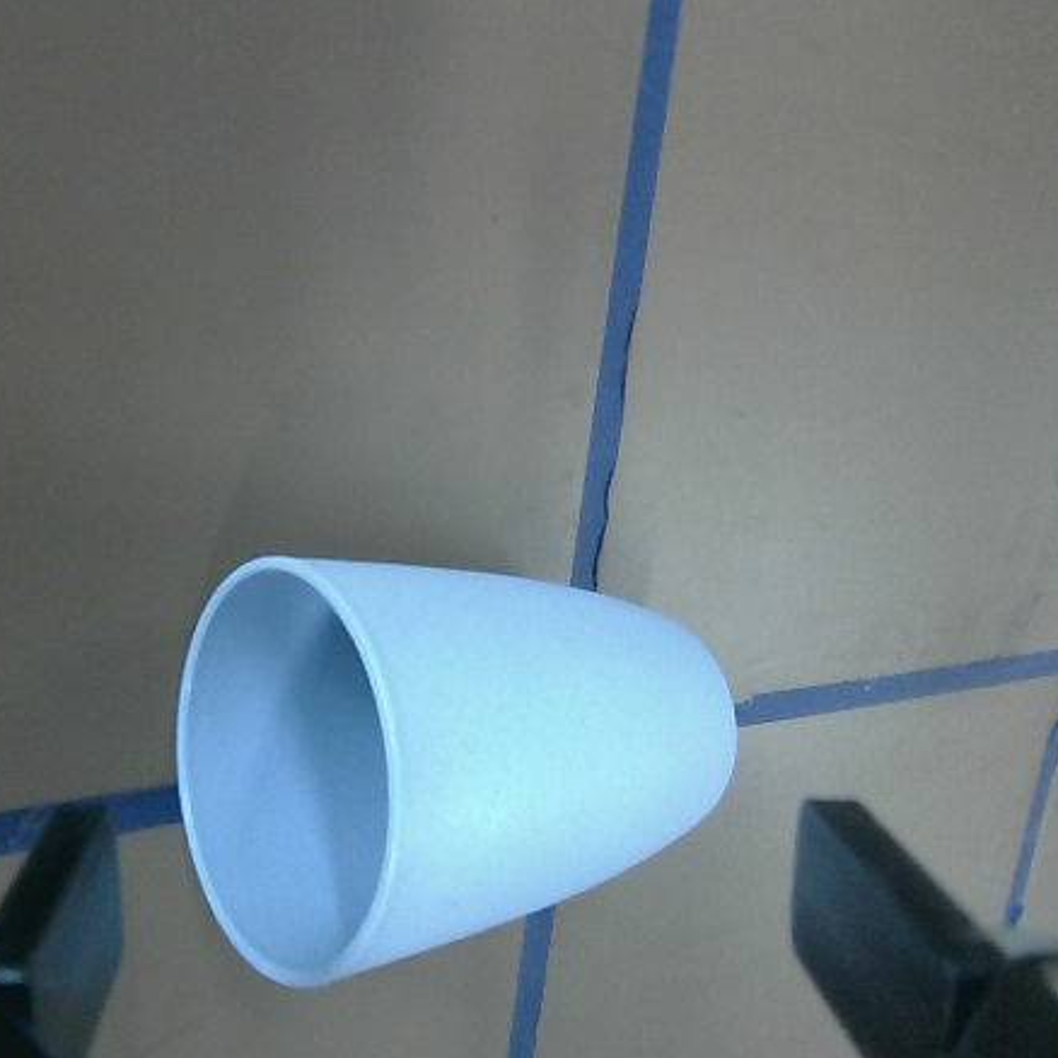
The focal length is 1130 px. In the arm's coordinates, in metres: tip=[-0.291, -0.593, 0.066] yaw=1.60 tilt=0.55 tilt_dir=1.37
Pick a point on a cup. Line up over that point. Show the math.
Cup: at (426, 752)
Going straight down, the gripper lands at: (402, 784)
Gap right in the picture ≈ 0.005 m
Gap up in the picture ≈ 0.003 m
Picture right, in the arm's axes = (cos(yaw), sin(yaw)) = (cos(1.60), sin(1.60)) = (-0.029, 1.000)
Picture up, in the arm's axes = (-sin(yaw), cos(yaw)) = (-1.000, -0.029)
Move = gap right × picture right + gap up × picture up = 0.005 × (-0.029, 1.000) + 0.003 × (-1.000, -0.029) = (-0.003, 0.005) m
Target = tip + move = (-0.291, -0.593) + (-0.003, 0.005) = (-0.294, -0.588) m
Distance to move = √((-0.003)² + 0.005²) = 0.006 m
Lined up before the move (within 0.02 m)? 0.006 < 0.02, so yes
